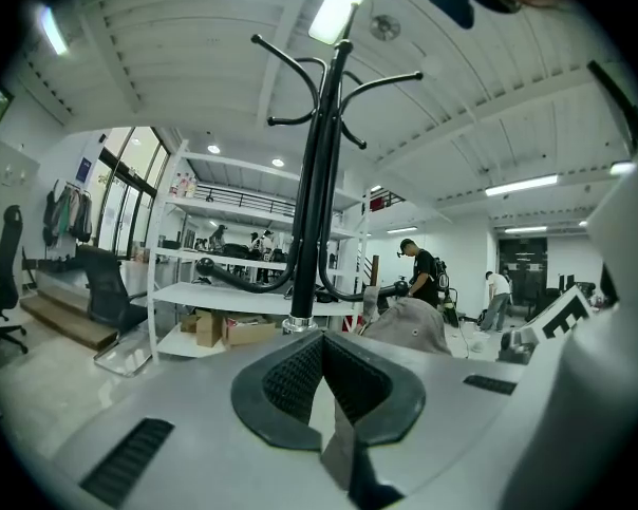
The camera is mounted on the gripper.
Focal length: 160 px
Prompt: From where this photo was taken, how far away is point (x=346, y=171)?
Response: Looks like 86.9 inches.

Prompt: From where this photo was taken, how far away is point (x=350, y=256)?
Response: Looks like 75.5 inches.

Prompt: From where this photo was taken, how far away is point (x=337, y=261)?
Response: Looks like 80.3 inches.

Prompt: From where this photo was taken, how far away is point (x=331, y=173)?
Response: Looks like 8.7 inches.

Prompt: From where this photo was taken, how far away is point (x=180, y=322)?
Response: Looks like 52.1 inches.

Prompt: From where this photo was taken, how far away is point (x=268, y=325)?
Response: Looks like 49.1 inches.

